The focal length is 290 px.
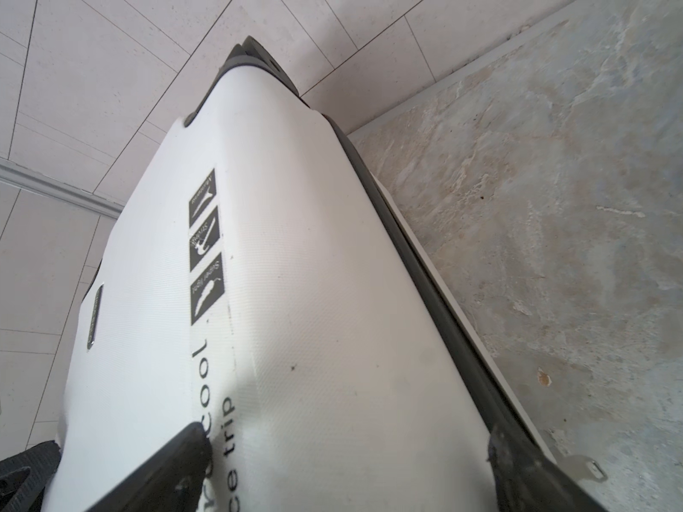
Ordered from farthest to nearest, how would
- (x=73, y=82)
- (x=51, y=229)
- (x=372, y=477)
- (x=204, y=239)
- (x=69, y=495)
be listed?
(x=51, y=229) → (x=73, y=82) → (x=69, y=495) → (x=204, y=239) → (x=372, y=477)

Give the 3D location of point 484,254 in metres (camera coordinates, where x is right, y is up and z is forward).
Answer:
(0.133, 0.000, 0.268)

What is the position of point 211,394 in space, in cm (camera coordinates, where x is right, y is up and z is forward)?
(-5.1, -5.1, 11.0)

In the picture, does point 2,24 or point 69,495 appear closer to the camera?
point 69,495

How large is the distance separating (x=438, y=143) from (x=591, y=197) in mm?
158

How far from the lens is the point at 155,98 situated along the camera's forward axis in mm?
443

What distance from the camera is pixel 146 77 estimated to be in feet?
1.359

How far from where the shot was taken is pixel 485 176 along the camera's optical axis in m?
0.290

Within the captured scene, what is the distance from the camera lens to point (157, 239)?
0.199 metres

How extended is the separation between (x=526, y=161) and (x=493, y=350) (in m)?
0.164

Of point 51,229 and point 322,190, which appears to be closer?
point 322,190

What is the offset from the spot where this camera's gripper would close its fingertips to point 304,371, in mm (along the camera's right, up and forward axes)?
(-12, 19, 5)

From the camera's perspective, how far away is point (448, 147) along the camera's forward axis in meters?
0.329

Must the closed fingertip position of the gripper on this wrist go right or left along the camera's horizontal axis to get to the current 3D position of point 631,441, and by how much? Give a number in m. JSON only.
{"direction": "right", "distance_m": 0.185}

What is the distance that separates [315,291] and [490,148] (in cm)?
27.0

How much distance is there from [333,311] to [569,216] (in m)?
0.233

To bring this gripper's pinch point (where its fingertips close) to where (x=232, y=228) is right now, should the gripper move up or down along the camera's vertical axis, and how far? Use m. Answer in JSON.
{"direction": "up", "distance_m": 0.068}

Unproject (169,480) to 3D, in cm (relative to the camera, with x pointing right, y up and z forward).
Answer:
(-4.3, -5.3, 6.9)

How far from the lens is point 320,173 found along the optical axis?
15.1 cm

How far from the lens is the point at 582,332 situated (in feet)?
0.677

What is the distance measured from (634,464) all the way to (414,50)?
411 millimetres

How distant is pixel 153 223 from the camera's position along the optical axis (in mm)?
214

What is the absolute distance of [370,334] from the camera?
103mm

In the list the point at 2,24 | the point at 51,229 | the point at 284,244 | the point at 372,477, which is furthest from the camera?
the point at 51,229

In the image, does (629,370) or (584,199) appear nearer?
(629,370)

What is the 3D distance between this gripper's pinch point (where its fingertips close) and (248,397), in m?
0.034

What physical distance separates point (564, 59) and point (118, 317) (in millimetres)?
430
